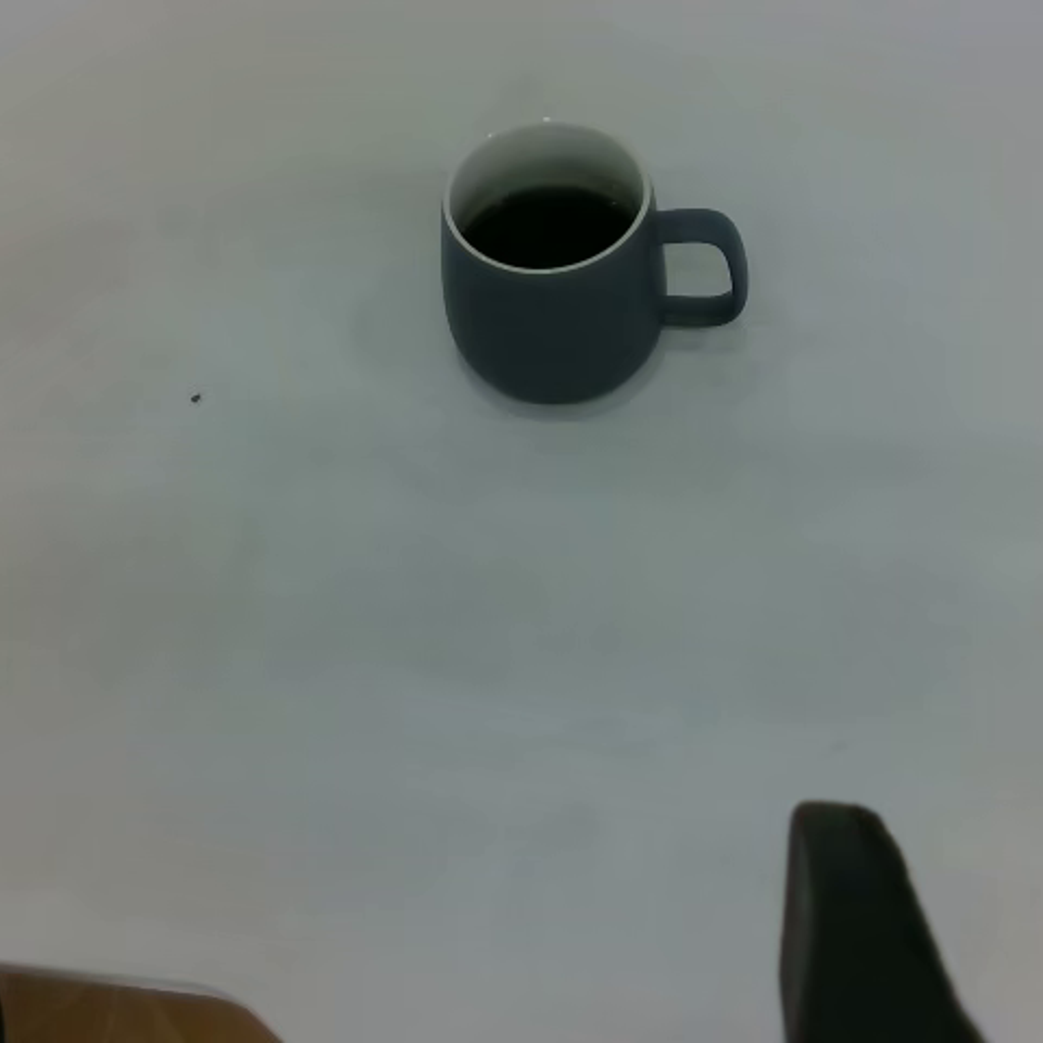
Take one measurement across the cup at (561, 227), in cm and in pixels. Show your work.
Physical span ≈ 10.8 cm
Opposite edges: (505, 130), (640, 363)
Span in the image = √((640 - 505)² + (363 - 130)²) = 269 px
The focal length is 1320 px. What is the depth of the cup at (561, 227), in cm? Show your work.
Depth = focal length · physical span / span in the image = 1320 · 10.8 / 269 = 53.0 cm
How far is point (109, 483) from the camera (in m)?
0.544
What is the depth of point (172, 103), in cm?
64.8
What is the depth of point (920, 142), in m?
0.621
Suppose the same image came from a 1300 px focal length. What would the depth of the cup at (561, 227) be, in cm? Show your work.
Depth = focal length · physical span / span in the image = 1300 · 10.8 / 269 = 52.2 cm
